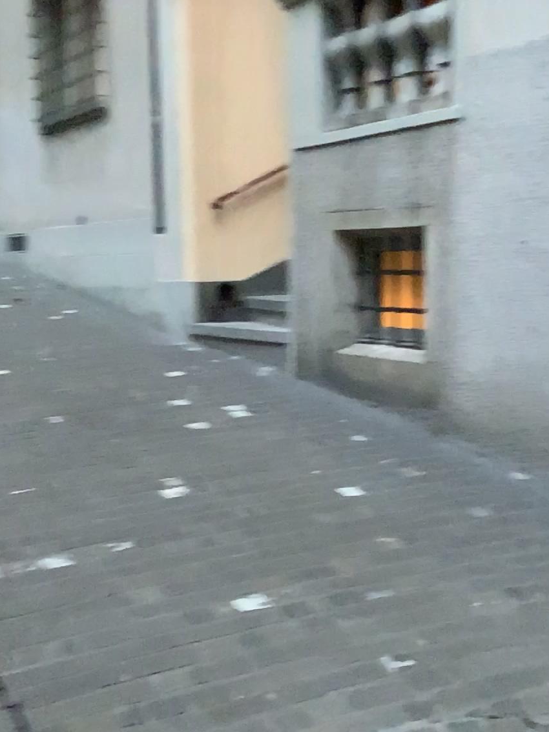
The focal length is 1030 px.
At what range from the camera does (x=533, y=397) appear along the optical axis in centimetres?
467

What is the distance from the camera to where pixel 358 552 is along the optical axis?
3.64 metres

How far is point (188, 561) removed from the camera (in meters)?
3.54

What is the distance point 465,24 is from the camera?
16.4 ft

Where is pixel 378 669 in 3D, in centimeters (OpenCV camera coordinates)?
(29, 84, 283)

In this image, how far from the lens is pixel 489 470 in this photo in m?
4.58

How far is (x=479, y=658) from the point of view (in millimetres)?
2886

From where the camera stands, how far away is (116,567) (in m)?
3.50

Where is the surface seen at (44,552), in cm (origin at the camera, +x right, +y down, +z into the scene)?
(-80, 65, 361)

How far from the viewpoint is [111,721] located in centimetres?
256

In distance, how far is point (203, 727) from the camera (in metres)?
2.53

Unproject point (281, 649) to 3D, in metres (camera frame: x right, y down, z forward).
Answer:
(0.02, 0.81, 2.93)
